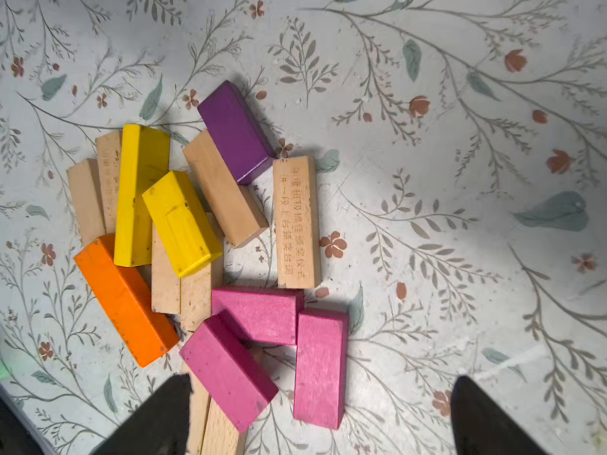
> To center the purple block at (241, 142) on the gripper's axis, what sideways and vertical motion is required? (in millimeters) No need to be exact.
55 left and 28 up
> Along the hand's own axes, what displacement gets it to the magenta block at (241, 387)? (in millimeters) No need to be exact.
49 left, 87 down and 67 forward
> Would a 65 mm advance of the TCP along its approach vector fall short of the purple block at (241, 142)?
yes
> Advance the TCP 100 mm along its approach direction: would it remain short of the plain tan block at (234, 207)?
yes
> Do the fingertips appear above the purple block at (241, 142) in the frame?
no
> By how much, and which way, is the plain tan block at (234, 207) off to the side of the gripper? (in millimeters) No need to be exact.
59 left
